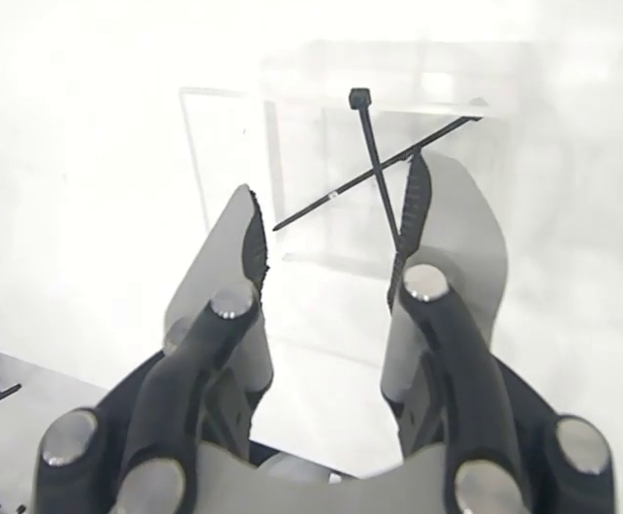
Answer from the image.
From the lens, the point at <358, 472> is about 27 cm away.
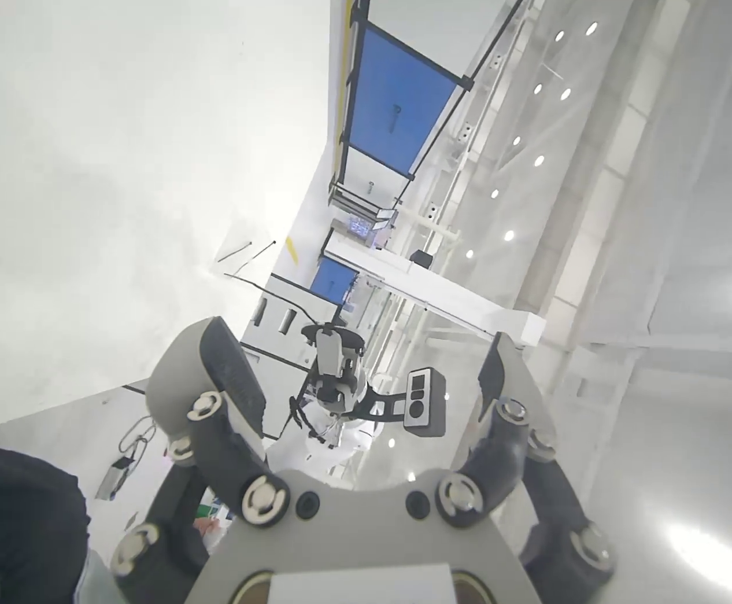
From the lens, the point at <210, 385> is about 8 cm away.
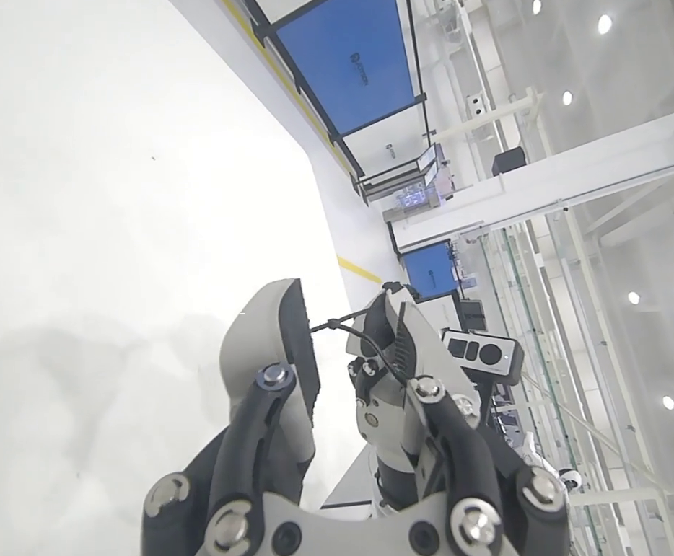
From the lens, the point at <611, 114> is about 346 cm away.
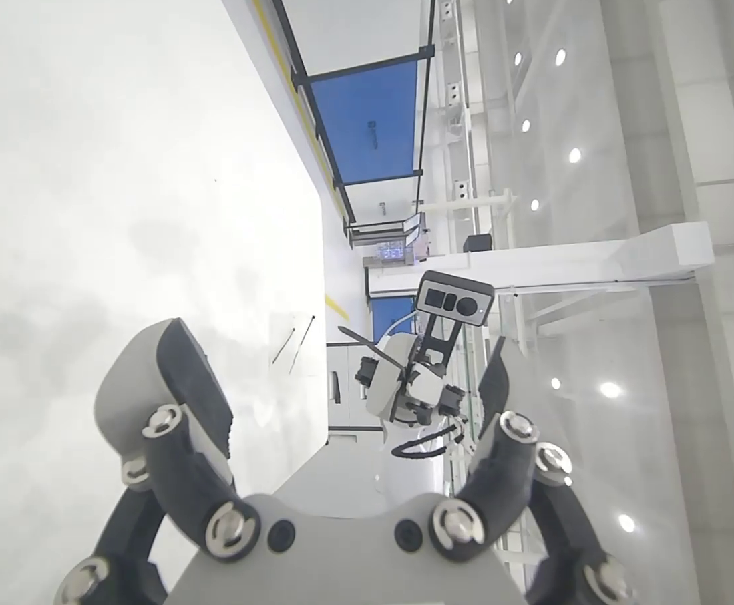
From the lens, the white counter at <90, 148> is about 18 cm away.
